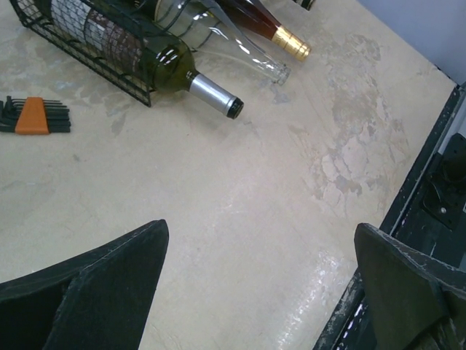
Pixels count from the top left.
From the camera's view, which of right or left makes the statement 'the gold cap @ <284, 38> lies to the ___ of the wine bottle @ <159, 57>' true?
Right.
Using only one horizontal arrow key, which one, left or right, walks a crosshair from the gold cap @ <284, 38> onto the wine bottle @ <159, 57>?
Left.
